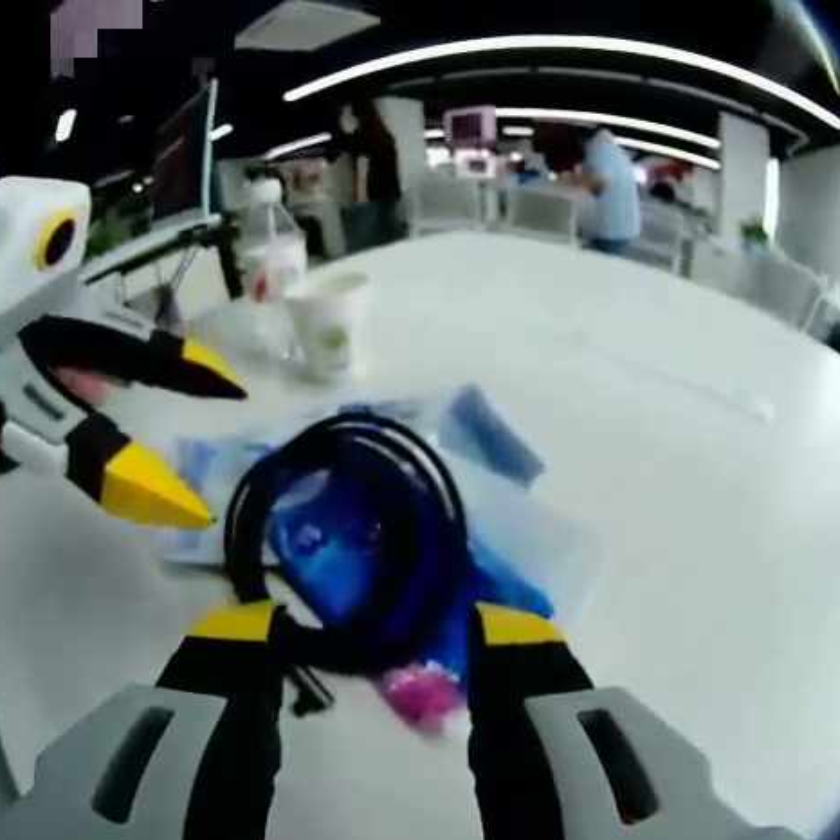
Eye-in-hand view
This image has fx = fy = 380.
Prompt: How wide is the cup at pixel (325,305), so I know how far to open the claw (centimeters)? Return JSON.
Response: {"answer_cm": 5.5}

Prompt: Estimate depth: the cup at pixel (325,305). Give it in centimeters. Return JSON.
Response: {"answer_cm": 27.3}

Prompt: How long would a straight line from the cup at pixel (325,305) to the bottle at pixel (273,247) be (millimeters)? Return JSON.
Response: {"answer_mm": 92}

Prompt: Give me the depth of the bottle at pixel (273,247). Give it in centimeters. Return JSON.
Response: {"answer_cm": 30.2}

